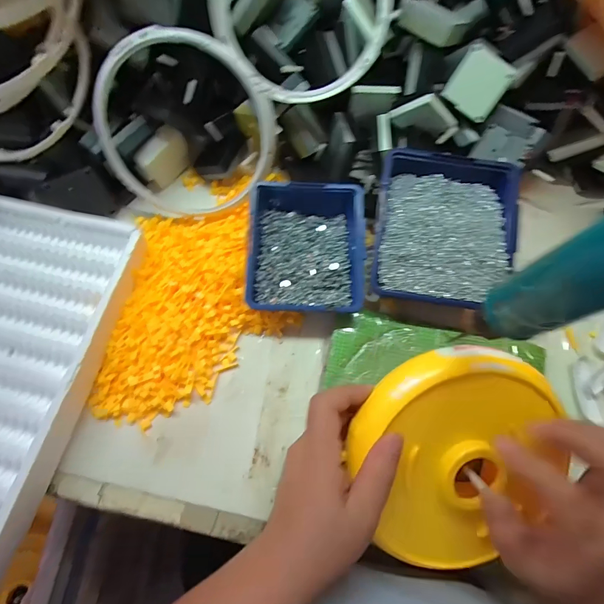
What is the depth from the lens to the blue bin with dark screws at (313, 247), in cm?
38.3
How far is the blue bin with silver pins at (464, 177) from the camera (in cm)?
38.8
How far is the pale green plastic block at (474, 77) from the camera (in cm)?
38.8
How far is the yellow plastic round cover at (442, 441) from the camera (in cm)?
27.6
